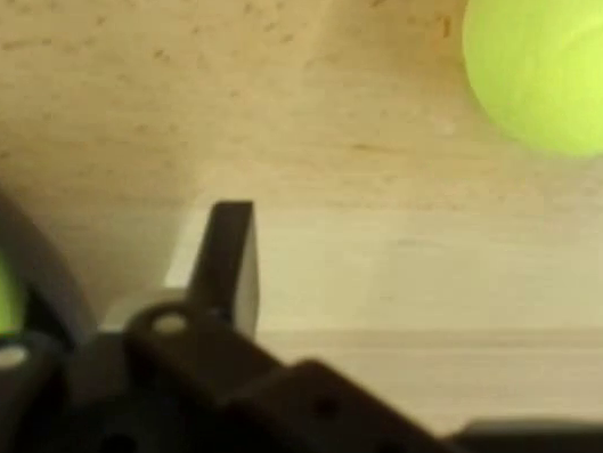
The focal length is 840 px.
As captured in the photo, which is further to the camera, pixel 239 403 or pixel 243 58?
pixel 243 58

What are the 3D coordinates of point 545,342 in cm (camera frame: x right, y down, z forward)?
(7.9, 3.8, 26.6)

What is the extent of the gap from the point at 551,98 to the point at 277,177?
8.5 centimetres

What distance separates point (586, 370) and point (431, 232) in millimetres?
73

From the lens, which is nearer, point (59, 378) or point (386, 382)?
point (59, 378)

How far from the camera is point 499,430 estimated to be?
0.092 meters

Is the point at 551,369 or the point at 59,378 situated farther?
the point at 551,369

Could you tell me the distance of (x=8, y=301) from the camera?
0.706 feet

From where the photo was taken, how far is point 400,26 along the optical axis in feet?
0.767

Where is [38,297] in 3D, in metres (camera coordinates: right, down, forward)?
(-0.068, 0.018, 0.222)

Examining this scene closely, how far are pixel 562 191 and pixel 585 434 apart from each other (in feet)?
0.560

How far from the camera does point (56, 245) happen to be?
0.831ft

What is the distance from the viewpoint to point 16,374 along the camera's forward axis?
103 mm

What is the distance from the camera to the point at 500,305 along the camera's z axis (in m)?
0.261

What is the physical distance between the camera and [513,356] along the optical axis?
0.268m

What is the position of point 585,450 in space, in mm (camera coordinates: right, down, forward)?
(30, 24, 88)

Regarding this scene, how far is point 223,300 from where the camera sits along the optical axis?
12.1 cm

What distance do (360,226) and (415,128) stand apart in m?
0.034

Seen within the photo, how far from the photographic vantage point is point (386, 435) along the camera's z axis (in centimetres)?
8.3

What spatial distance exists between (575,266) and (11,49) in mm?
178

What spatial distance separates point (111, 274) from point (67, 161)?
0.119ft
